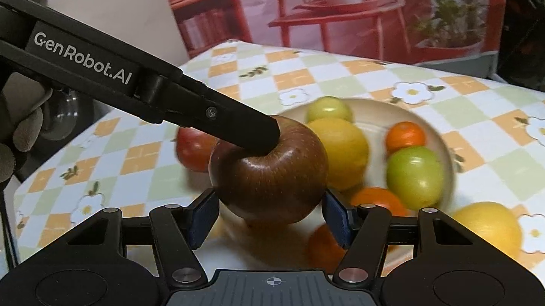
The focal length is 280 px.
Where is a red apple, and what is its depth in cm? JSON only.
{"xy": [276, 188], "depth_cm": 12.1}
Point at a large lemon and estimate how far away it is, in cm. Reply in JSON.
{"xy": [347, 149], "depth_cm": 19.6}
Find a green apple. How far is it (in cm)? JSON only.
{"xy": [415, 171], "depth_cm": 17.6}
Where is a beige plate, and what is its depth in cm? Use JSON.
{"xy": [280, 250], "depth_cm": 19.4}
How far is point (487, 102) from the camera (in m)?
0.272
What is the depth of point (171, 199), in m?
0.270
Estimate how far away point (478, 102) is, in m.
0.276
